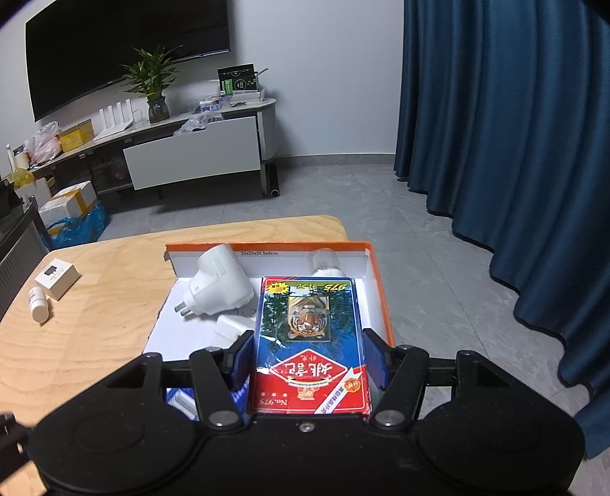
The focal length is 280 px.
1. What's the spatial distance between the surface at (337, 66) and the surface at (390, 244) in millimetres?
1002 mm.
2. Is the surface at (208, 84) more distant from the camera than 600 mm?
Yep.
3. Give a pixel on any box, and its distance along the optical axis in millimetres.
(377, 282), 240 mm
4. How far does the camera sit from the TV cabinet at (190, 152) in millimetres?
1015 mm.
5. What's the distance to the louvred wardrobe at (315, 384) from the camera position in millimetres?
I can't tell, because I don't see any louvred wardrobe.
